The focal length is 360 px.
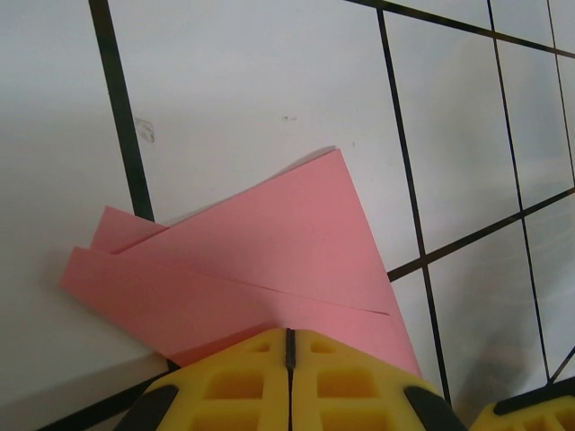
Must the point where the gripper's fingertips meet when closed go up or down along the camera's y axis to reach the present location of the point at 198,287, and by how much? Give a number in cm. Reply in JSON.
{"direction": "up", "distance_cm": 1.8}

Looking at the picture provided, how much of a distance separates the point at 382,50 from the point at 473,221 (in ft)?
0.288

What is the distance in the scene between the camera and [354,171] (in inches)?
4.68

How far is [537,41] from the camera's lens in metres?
0.232

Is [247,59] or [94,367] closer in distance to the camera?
[94,367]

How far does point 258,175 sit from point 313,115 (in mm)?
29

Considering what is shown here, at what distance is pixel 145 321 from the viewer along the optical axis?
7.5cm

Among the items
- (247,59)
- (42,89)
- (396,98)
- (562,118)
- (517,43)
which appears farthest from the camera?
(562,118)

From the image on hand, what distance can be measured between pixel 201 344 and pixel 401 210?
0.087 m

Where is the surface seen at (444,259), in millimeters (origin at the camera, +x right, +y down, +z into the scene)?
(66, 18, 148)

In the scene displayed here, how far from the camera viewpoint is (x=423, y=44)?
150mm

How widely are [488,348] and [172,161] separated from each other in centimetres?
16.5

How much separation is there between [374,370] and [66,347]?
6.0cm

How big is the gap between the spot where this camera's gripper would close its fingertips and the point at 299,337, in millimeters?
11

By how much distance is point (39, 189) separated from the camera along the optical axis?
67mm

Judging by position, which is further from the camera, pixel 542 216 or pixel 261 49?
pixel 542 216

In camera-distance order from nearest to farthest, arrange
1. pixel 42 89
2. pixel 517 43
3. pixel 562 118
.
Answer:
pixel 42 89, pixel 517 43, pixel 562 118

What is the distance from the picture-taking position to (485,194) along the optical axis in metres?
0.174

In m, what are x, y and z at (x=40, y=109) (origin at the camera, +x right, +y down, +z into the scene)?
(-0.047, -0.021, 0.068)

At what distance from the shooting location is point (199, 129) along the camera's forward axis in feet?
0.286

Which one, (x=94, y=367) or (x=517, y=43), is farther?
(x=517, y=43)

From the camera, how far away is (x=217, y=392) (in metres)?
0.072

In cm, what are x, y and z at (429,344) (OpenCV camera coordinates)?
(5.6, 4.9, 13.8)

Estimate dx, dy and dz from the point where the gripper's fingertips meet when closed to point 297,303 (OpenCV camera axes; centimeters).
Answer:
(0.2, -1.1, 0.4)

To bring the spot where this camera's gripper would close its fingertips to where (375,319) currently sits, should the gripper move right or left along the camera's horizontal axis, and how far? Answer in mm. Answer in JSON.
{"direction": "right", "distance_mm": 28}

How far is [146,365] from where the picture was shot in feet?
0.251

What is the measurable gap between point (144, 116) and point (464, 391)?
6.38 inches
